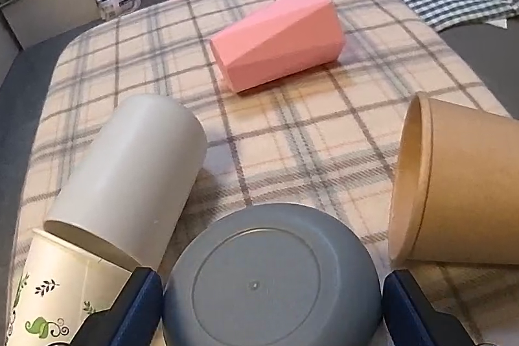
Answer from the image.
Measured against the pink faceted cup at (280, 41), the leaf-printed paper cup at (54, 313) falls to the left in the image.
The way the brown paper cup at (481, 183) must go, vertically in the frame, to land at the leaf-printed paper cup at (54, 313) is down.
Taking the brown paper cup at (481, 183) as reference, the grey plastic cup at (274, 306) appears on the left side in the photo.
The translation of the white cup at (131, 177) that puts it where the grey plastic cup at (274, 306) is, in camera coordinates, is 7.5 cm right, 3.1 cm down and 10.8 cm back.
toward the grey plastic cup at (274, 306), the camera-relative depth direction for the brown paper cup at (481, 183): closer
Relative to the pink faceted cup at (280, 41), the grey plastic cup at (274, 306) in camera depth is closer.
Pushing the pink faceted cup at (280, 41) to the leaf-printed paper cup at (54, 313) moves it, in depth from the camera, closer
